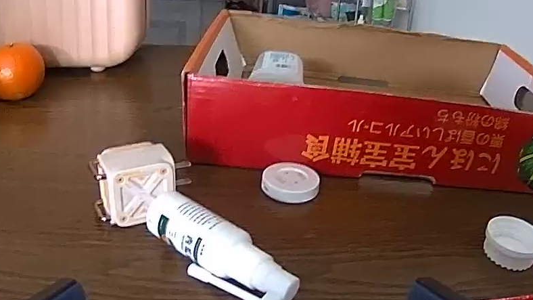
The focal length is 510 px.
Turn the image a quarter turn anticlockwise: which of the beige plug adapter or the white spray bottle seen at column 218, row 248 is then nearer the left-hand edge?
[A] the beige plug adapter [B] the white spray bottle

A

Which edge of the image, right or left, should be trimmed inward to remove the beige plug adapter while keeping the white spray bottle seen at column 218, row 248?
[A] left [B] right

A

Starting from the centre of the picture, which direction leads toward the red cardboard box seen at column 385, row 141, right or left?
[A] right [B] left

A

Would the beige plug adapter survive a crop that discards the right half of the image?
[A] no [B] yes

B

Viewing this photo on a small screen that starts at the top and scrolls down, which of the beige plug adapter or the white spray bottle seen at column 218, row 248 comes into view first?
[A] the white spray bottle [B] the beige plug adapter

B

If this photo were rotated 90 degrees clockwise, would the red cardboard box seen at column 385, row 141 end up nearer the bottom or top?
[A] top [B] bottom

B

